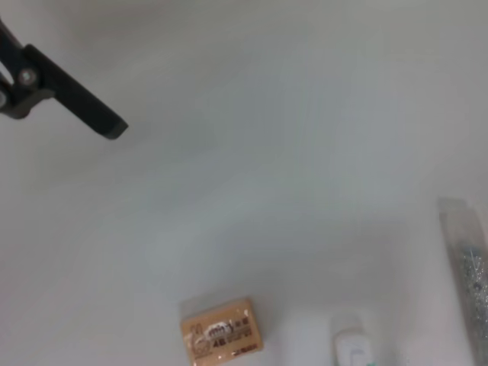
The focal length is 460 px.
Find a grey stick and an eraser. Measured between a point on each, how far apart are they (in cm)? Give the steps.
Grey stick: at (467, 267), depth ≈ 21.1 cm
Eraser: at (222, 333), depth ≈ 19.9 cm
Gap in the image plane ≈ 11.3 cm
Depth gap = 21.1 - 19.9 = 1.2 cm
Total distance = √(gap in the image plane² + depth gap²) = √(11.3² + 1.2²) = 11.4 cm
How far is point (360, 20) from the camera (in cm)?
23.1
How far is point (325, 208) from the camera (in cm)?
21.7
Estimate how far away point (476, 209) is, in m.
0.217
